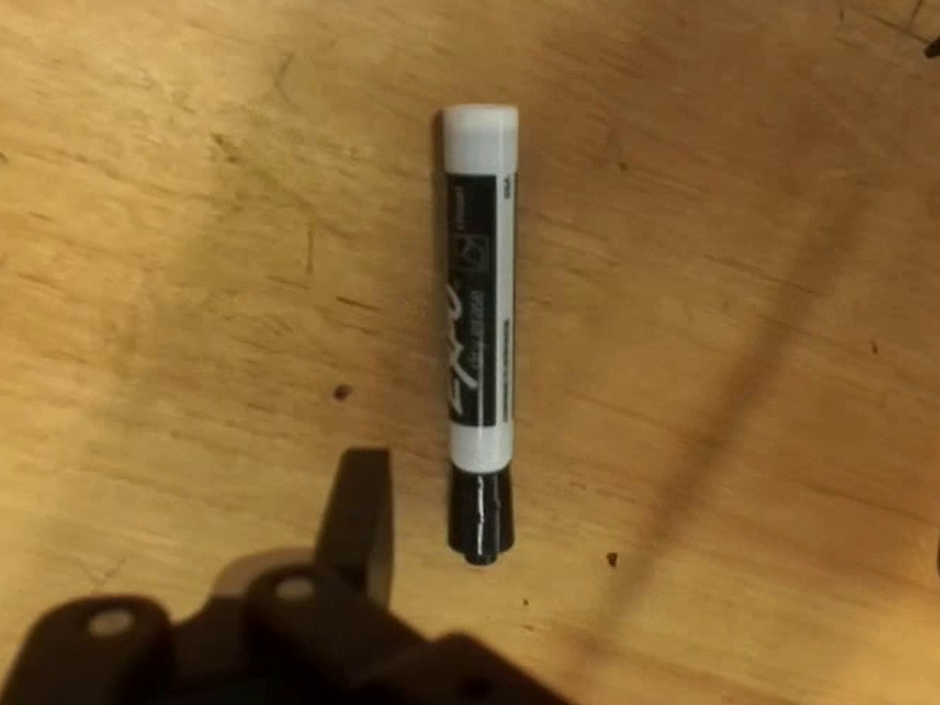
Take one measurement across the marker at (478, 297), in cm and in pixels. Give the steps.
Physical size: about 12.0 cm
Endpoints: (478, 105), (478, 566)
Apparent size = 566 - 105 = 461 px
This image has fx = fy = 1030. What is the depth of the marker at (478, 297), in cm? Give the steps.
Distance from the camera = focal length * physical size / apparent size = 1030 * 12.0 / 461 = 26.8 cm
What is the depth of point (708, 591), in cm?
30.5
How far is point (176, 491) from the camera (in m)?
0.274
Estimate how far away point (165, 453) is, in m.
0.271
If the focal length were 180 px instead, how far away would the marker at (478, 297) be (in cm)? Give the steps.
Distance from the camera = focal length * physical size / apparent size = 180 * 12.0 / 461 = 4.7 cm
